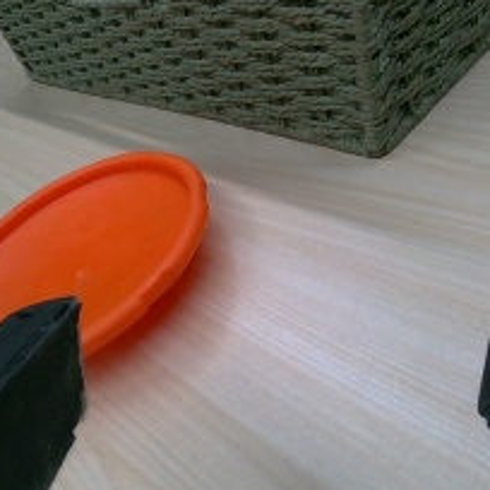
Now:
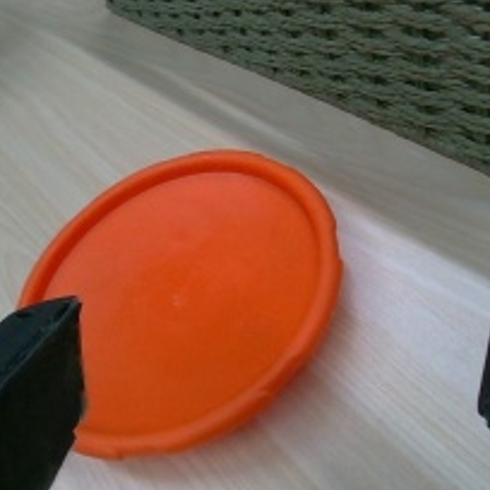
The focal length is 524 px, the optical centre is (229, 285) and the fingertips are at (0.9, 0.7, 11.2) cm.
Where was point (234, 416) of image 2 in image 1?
[114, 344]
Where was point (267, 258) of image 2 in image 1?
[156, 227]
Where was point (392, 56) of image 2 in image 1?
[247, 62]
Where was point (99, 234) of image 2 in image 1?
[14, 239]
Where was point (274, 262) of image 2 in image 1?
[161, 228]
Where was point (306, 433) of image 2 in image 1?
[189, 354]
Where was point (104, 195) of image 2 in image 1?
[17, 205]
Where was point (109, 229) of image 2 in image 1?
[22, 233]
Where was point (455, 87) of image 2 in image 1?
[295, 77]
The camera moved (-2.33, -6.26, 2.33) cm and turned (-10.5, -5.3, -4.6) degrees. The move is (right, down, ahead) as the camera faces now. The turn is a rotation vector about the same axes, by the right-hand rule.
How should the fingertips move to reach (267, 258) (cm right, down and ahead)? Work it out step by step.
Same point in image 1: (156, 227)
Lens distortion: small
Corrected for the turn = (156, 227) rotated by (10.5, 5.3, 4.6) degrees = (212, 124)
Disparity in y = 124 − 258 = -134 px
Pixels from centre = 124 − 285 = -161 px
Depth = (focal length × move down − pixels from centre × move ahead) / disparity = (524 × (-6.26) − (-161) × 2.33) / (-134) = (-3280.24 − (-375.13)) / (-134) = -2905.11 / (-134) = 21.7 cm
Right of the camera = (x − centre x) × depth / focal length = (267 − 229) × 21.7 / 524 = 1.6 cm
Down from the camera = (y − centre y) × depth / focal length = (258 − 285) × 21.7 / 524 = -1.1 cm
Offset = (right, down, depth) − fingertips = (1.6, -1.1, 21.7) − (0.9, 0.7, 11.2) = (0.7, -1.8, 10.5) cm
If I closed now, would that point be between the fingertips? no
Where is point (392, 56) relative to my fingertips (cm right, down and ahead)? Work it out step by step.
Same point in image 1: (247, 62)
Lens distortion: small
Corrected for the turn = (247, 62) rotated by (10.5, 5.3, 4.6) degrees = (324, -61)
Disparity in y = -61 − 56 = -117 px
Pixels from centre = -61 − 285 = -346 px
Depth = (focal length × move down − pixels from centre × move ahead) / disparity = (524 × (-6.26) − (-346) × 2.33) / (-117) = (-3280.24 − (-806.18)) / (-117) = -2474.06 / (-117) = 21.1 cm
Right of the camera = (x − centre x) × depth / focal length = (392 − 229) × 21.1 / 524 = 6.6 cm
Down from the camera = (y − centre y) × depth / focal length = (56 − 285) × 21.1 / 524 = -9.2 cm
Offset = (right, down, depth) − fingertips = (6.6, -9.2, 21.1) − (0.9, 0.7, 11.2) = (5.7, -9.9, 9.9) cm
If I closed now, would that point be between the fingertips? no
